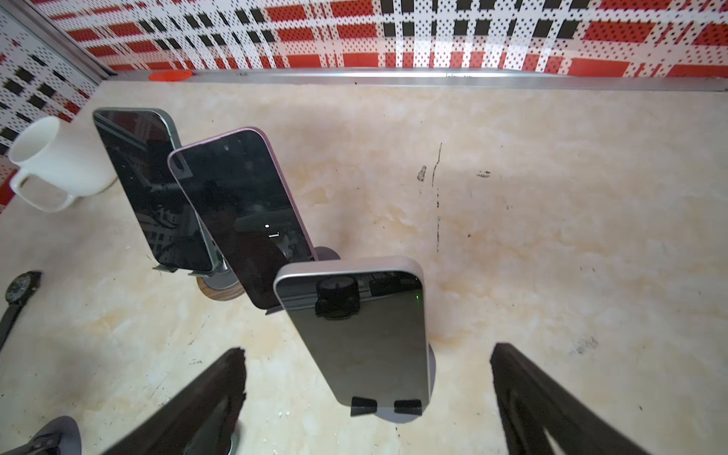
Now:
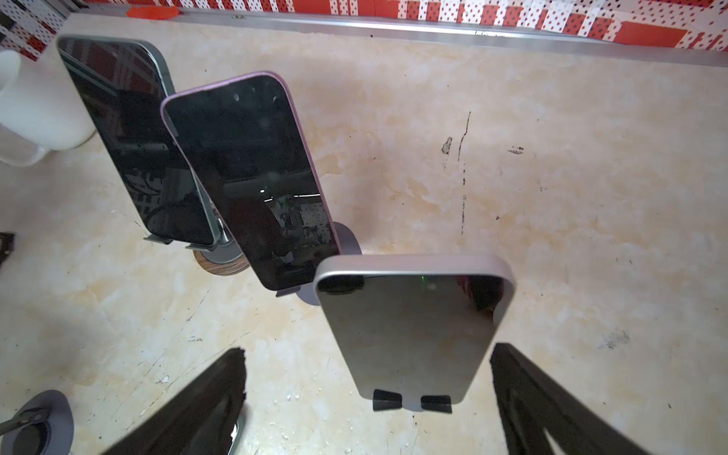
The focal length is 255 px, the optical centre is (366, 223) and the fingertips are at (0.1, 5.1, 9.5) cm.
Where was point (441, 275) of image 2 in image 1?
[371, 274]
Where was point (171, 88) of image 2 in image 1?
[178, 143]
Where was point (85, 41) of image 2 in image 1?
[110, 111]
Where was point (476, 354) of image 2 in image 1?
[435, 359]
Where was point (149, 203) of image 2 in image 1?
[161, 241]
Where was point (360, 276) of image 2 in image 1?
[313, 278]
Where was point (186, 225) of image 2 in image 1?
[194, 258]
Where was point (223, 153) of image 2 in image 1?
[218, 192]
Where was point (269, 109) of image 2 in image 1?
[252, 155]
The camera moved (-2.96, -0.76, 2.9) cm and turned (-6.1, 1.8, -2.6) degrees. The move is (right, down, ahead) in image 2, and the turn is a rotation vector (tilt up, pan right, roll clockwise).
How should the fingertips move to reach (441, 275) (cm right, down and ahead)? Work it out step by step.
Same point in image 1: (371, 274)
Lens distortion: small
Without the rotation = (371, 274) rotated by (6.1, -1.8, 2.6) degrees = (361, 246)
Shift in x = 361 - 441 = -80 px
Pixels from centre = 361 - 366 = -5 px
Depth = (focal length * move right - pixels from centre * move ahead) / shift = (255 * (-2.96) - (-5) * 2.9) / (-80) = (-754.8 - (-14.5)) / (-80) = -740.3 / (-80) = 9.3 cm
Right of the camera = (x - centre x) * depth / focal length = (441 - 366) * 9.3 / 255 = 2.7 cm
Down from the camera = (y - centre y) * depth / focal length = (275 - 223) * 9.3 / 255 = 1.9 cm
From the fingertips = (right, down, depth) - fingertips = (2.7, 1.9, 9.3) - (0.1, 5.1, 9.5) = (2.6, -3.2, -0.2) cm
Between the fingers? no
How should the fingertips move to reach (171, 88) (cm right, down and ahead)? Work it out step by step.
Same point in image 1: (178, 143)
Lens distortion: small, but non-square pixels can throw off triangulation
Estimated depth ~ 17.2 cm
Right of the camera ~ -13.2 cm
Down from the camera ~ -8.5 cm
From the fingertips = (right, down, depth) - fingertips = (-13.2, -8.5, 17.2) - (0.1, 5.1, 9.5) = (-13.3, -13.6, 7.7) cm
Between the fingers? no
